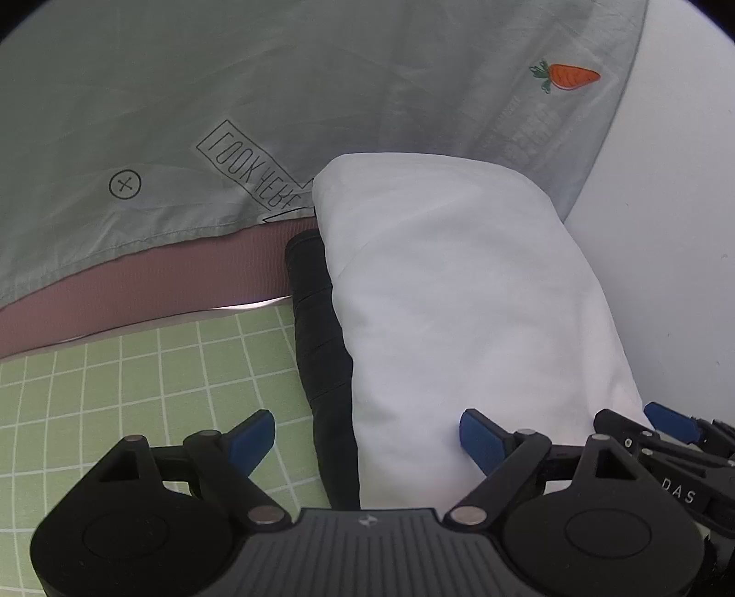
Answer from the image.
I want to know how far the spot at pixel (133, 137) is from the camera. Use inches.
approx. 6.5 in
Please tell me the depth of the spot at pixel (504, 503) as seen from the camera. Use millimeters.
approx. 64 mm
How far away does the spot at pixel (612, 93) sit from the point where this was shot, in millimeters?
approx. 187 mm
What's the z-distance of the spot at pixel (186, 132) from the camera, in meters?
approx. 0.182 m
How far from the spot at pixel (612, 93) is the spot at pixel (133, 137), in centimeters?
approx. 39.0 cm
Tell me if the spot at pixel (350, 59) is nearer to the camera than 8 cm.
no
